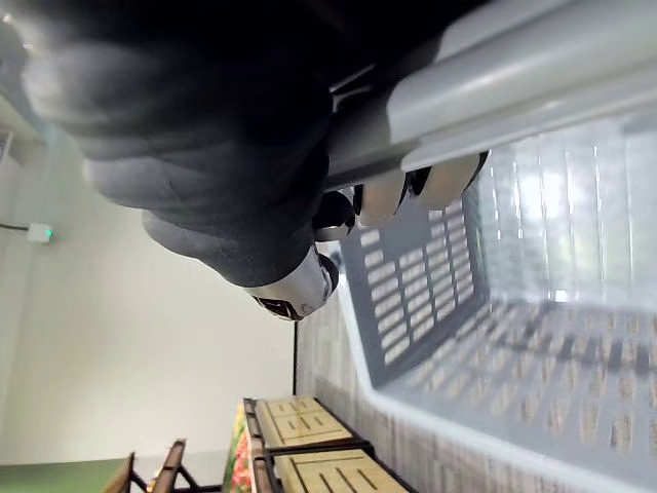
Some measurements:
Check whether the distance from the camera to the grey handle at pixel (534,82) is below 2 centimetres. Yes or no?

No.

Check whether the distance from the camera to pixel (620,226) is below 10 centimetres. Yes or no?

No.

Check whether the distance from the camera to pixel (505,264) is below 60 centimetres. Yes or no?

Yes.

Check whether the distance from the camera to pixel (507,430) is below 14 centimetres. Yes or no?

No.

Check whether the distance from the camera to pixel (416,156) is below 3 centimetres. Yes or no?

No.

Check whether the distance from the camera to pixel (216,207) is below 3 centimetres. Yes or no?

No.

